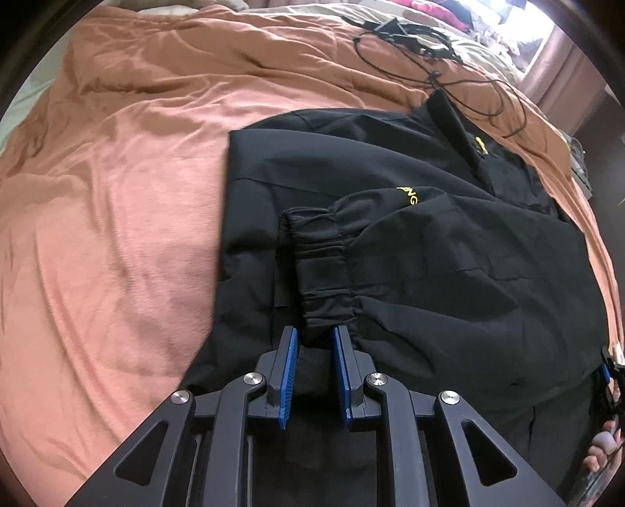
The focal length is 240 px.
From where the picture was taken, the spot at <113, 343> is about 4 inches away.
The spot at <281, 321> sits 5 inches from the camera.
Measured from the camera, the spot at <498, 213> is 7 inches away.
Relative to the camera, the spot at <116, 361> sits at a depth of 4 inches.
